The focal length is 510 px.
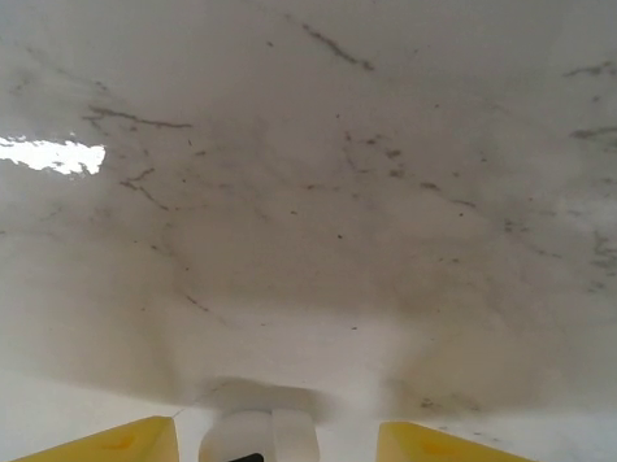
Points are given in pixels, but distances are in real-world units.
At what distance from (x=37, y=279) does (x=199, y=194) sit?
0.03m

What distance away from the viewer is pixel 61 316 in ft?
0.28

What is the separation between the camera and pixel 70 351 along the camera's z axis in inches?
3.52

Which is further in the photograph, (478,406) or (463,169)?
(478,406)

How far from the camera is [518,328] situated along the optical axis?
8.6 centimetres

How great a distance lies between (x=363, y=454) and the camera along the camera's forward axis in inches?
4.16

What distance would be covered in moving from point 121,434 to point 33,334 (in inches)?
0.97

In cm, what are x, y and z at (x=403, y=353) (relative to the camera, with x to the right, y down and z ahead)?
(1.6, 2.1, 8.9)

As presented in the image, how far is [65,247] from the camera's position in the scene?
0.08 meters

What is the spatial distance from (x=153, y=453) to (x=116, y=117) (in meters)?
0.05

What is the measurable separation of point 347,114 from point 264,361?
0.05m

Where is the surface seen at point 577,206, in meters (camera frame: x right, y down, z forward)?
(0.037, -0.003, 0.073)

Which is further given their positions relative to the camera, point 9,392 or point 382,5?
point 9,392

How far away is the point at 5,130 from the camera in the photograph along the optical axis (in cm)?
6.6

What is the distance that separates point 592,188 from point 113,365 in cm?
8.2

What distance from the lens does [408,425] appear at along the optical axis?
0.09 meters

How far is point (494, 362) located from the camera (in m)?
0.09

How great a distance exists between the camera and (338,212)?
7.3cm

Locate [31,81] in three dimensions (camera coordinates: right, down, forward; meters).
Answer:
(-0.035, -0.019, 0.062)

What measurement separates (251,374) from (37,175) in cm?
4.9

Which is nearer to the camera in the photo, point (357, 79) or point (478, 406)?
point (357, 79)
